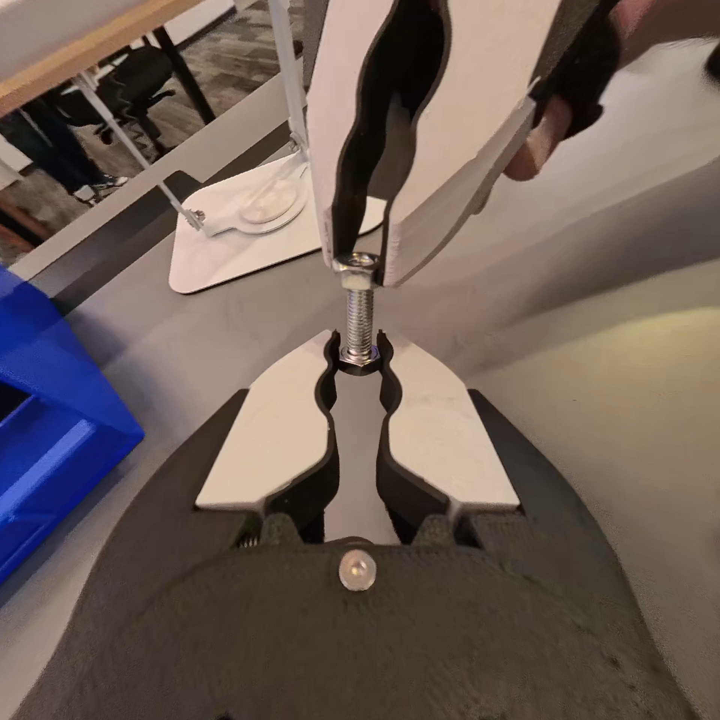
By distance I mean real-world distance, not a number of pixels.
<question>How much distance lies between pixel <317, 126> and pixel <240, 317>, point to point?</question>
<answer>about 19.0 cm</answer>
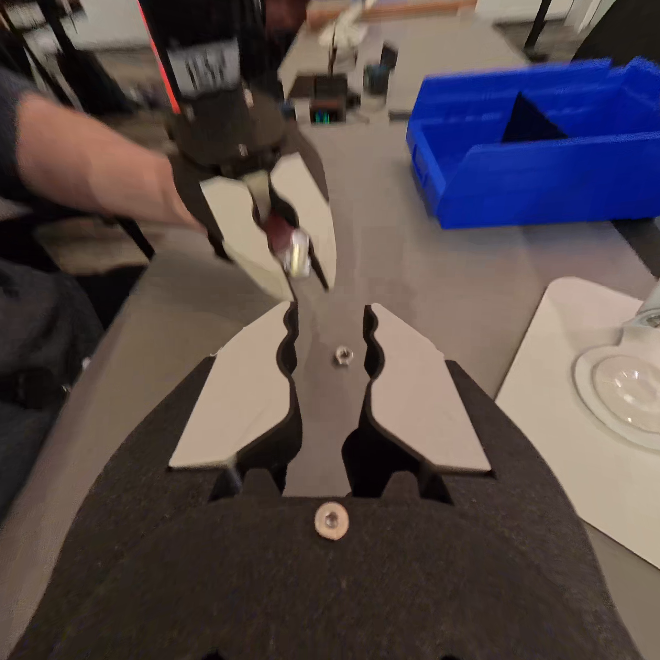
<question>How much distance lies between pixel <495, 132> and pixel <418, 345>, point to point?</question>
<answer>about 50.4 cm</answer>
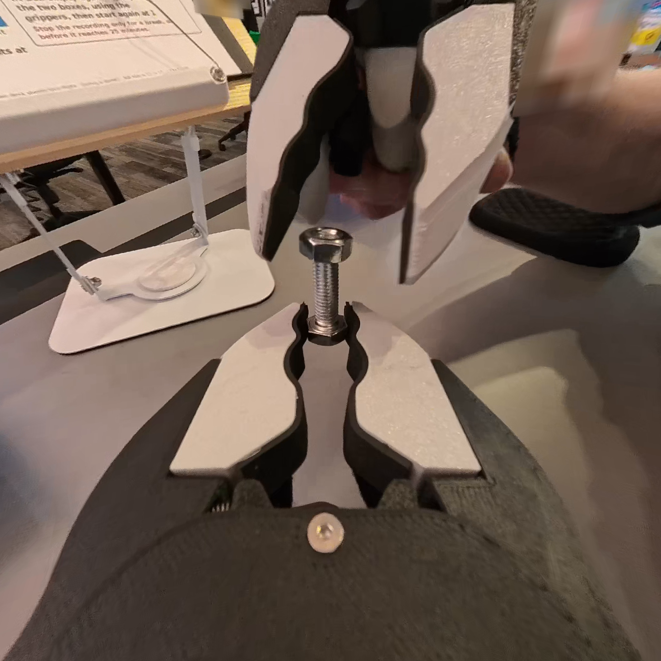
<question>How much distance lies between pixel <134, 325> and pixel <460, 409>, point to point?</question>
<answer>about 31.6 cm</answer>
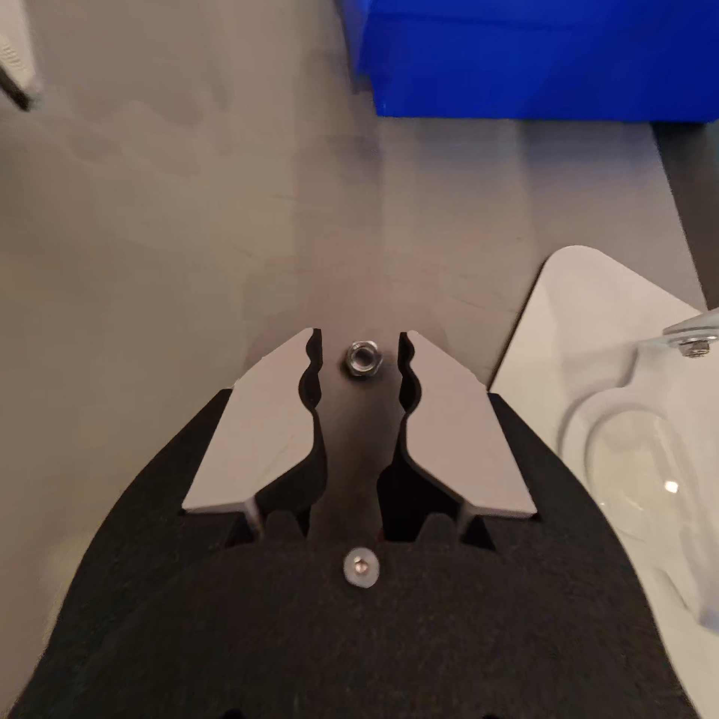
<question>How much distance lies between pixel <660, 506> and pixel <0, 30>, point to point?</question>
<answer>about 26.6 cm</answer>
